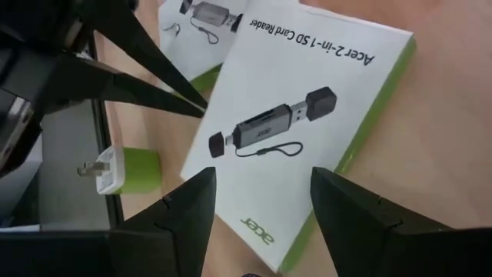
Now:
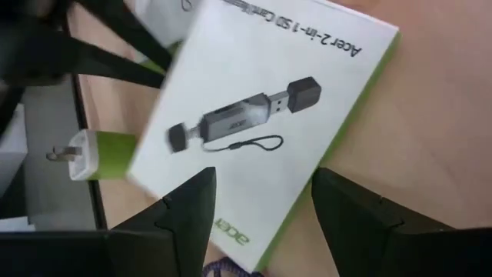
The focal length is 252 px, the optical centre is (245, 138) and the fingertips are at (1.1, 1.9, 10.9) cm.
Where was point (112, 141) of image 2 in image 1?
[138, 157]
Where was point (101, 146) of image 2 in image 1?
[127, 162]
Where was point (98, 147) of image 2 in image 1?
[125, 162]
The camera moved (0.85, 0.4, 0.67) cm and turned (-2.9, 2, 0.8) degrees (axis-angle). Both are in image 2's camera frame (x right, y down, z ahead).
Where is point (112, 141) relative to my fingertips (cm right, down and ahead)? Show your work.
Same point in image 1: (138, 157)
Lens distortion: small
Without the rotation = (138, 157) rotated by (2.9, -2, -0.8) degrees = (128, 146)
Disparity in x = 128 − 112 = 16 px
Pixels from centre = 128 − 245 = -117 px
Depth = (focal length × move right − pixels from centre × move ahead) / disparity = (252 × 0.85 − (-117) × 0.67) / 16 = (214.2 − (-78.39)) / 16 = 292.59 / 16 = 18.3 cm
Right of the camera = (x − centre x) × depth / focal length = (112 − 245) × 18.3 / 252 = -9.7 cm
Down from the camera = (y − centre y) × depth / focal length = (141 − 138) × 18.3 / 252 = 0.2 cm
Offset = (right, down, depth) − fingertips = (-9.7, 0.2, 18.3) − (1.1, 1.9, 10.9) = (-10.8, -1.7, 7.4) cm
Between the fingers? no
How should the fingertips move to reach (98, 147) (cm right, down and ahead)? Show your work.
Same point in image 1: (125, 162)
Lens distortion: small
Without the rotation = (125, 162) rotated by (2.9, -2, -0.8) degrees = (115, 151)
Disparity in x = 115 − 98 = 17 px
Pixels from centre = 115 − 245 = -130 px
Depth = (focal length × move right − pixels from centre × move ahead) / disparity = (252 × 0.85 − (-130) × 0.67) / 17 = (214.2 − (-87.1)) / 17 = 301.3 / 17 = 17.7 cm
Right of the camera = (x − centre x) × depth / focal length = (98 − 245) × 17.7 / 252 = -10.3 cm
Down from the camera = (y − centre y) × depth / focal length = (147 − 138) × 17.7 / 252 = 0.6 cm
Offset = (right, down, depth) − fingertips = (-10.3, 0.6, 17.7) − (1.1, 1.9, 10.9) = (-11.4, -1.3, 6.8) cm
Between the fingers? no
